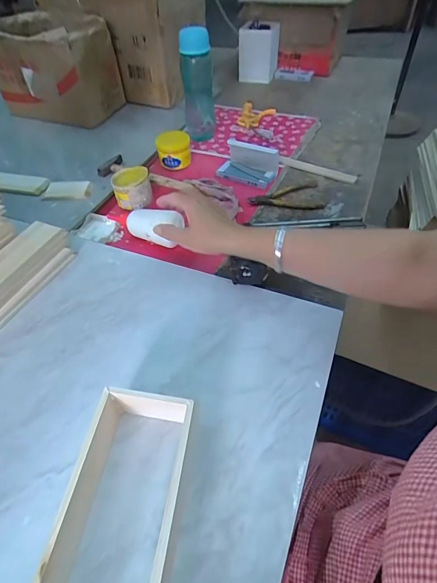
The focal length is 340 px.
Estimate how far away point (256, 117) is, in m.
0.984
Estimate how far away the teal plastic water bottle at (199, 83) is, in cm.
89.6
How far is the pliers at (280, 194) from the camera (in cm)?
71.6
